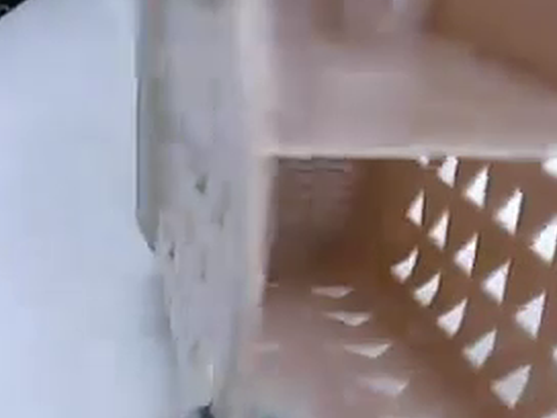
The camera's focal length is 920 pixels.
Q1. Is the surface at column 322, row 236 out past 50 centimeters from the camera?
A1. no

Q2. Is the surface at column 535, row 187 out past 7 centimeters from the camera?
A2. yes

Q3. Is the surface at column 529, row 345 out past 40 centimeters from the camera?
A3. no

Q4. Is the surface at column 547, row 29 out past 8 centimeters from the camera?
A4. yes

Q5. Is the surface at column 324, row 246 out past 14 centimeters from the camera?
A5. yes

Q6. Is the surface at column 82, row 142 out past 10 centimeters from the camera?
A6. yes

